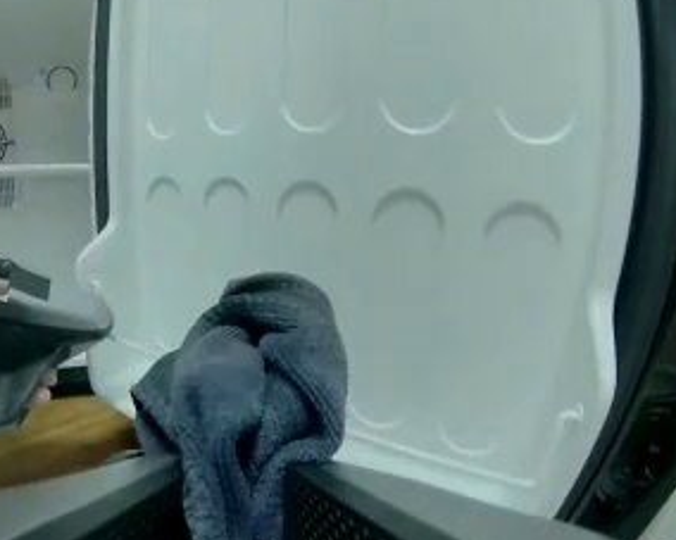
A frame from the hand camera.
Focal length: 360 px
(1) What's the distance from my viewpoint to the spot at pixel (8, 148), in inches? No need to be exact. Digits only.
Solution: 14
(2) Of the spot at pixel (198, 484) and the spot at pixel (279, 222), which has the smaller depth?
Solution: spot at pixel (198, 484)
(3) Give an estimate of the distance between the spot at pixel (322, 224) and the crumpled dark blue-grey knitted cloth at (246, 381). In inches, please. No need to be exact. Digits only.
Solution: 6
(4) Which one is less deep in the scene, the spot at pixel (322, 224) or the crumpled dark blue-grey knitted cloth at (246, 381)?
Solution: crumpled dark blue-grey knitted cloth at (246, 381)
